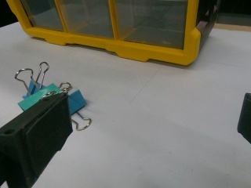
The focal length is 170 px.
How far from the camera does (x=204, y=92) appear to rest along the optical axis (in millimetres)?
199

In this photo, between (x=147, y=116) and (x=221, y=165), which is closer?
(x=221, y=165)

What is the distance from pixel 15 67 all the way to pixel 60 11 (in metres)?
0.129

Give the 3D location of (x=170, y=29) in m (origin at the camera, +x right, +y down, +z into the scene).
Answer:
(0.063, -0.089, 0.230)

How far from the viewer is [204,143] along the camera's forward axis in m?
0.148

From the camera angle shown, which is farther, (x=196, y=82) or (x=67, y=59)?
(x=67, y=59)

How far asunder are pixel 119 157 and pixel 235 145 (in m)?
0.102

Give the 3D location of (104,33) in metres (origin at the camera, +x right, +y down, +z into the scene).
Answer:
(-0.035, -0.104, 0.299)

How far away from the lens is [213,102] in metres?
0.185

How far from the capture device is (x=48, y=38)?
0.377m

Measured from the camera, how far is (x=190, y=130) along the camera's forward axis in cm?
16.1

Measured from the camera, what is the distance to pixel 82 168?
14.7cm

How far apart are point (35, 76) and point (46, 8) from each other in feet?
0.499

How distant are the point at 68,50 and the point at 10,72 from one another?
105 mm

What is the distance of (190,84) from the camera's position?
21.6 cm

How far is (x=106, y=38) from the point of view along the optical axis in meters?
0.302

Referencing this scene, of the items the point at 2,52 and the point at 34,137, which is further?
the point at 2,52
